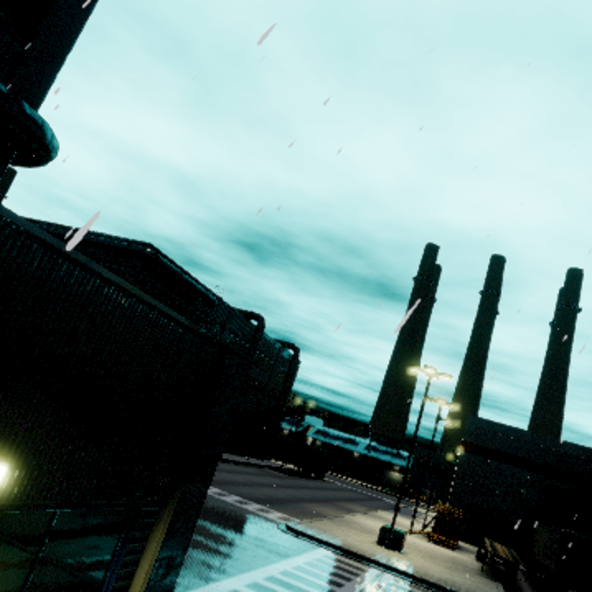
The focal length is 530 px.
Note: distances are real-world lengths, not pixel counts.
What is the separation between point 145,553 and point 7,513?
277 centimetres

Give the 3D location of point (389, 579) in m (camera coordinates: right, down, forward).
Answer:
(4.02, 11.90, 21.89)

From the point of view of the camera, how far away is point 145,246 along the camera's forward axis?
43.5 m

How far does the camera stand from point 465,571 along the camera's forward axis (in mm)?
29093

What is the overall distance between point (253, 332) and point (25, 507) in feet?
191

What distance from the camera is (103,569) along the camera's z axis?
735 centimetres

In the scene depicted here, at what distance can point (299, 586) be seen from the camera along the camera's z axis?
16.7 m

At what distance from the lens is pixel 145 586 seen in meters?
7.77

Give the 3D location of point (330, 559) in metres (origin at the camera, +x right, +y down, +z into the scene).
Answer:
(1.56, 11.13, 22.17)

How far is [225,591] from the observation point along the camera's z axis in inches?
553

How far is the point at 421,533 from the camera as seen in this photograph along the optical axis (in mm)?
37813

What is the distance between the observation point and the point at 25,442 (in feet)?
18.2

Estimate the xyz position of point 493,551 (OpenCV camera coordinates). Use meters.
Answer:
(11.47, 14.75, 29.68)

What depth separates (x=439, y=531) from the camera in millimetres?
40104

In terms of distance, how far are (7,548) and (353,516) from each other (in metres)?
36.0
